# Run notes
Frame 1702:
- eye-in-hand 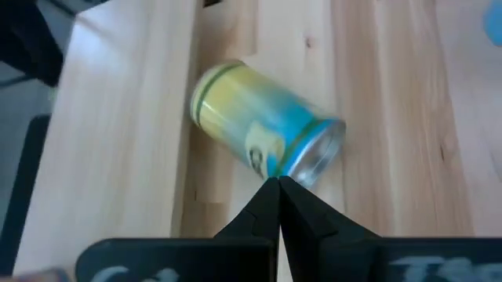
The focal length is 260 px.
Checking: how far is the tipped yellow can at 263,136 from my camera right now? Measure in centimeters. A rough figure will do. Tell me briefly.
The tipped yellow can at 263,136 appears at a camera distance of 17 cm.
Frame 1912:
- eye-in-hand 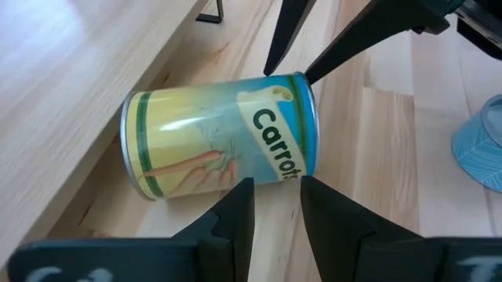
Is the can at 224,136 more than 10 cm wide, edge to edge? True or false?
false
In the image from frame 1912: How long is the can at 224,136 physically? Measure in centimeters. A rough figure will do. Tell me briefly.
Measured along its longest side, the can at 224,136 is about 10 cm.
